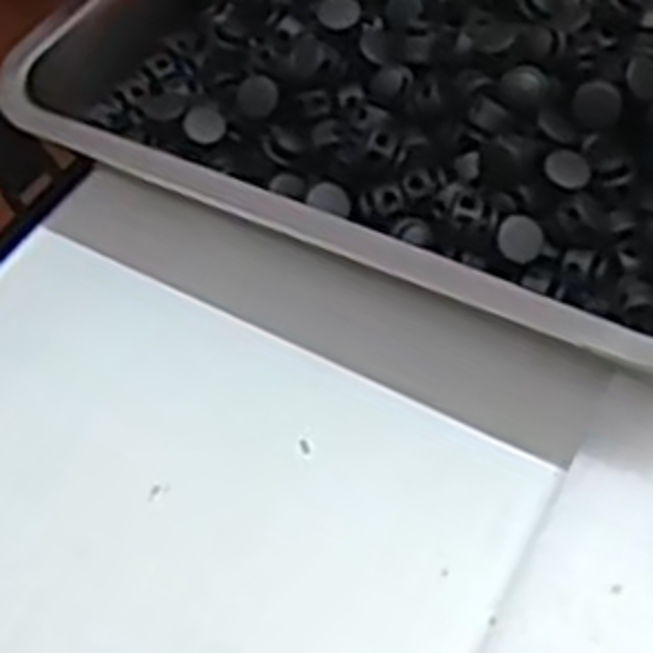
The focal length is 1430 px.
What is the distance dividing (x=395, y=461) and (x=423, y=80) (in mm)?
144

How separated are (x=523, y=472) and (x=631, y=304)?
6.6cm

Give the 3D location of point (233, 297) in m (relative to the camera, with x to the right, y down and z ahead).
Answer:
(-0.035, -0.011, 0.540)

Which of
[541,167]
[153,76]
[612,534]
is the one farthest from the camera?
[153,76]

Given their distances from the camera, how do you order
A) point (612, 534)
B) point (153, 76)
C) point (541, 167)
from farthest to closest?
point (153, 76), point (541, 167), point (612, 534)

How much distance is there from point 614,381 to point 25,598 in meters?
0.201

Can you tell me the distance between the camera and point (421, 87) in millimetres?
522

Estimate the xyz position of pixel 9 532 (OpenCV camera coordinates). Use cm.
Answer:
(-10.2, 6.6, 47.4)

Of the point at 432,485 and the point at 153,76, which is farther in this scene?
the point at 153,76

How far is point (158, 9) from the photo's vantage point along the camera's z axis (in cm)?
59.5

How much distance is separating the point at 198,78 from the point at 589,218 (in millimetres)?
181

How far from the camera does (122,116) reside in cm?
56.8

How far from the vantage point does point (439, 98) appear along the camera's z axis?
517 mm

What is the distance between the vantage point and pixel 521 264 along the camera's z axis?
47.5 cm

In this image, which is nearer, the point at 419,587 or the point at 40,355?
the point at 419,587

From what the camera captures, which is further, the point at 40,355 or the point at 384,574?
the point at 40,355

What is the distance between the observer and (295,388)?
49.4 cm

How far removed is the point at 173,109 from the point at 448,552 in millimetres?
214

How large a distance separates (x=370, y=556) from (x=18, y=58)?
242 millimetres

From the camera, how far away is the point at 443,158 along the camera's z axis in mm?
507

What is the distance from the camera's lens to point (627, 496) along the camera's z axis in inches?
17.46

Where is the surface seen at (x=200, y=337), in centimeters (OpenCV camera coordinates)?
(-4.4, 0.4, 50.7)

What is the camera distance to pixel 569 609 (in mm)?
426
